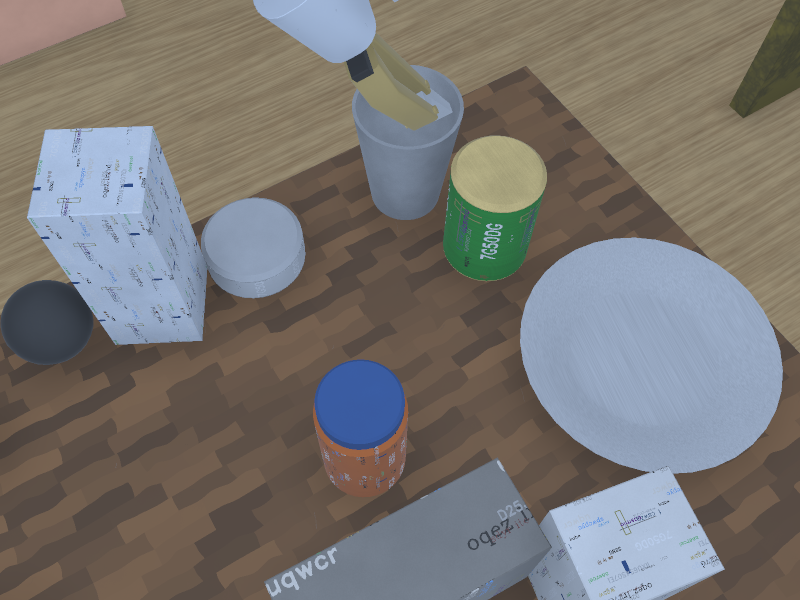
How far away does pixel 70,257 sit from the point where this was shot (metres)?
Estimated at 0.533 meters.

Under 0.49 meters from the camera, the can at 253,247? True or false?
False.

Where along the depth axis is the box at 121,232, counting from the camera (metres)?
0.511 meters, roughly.

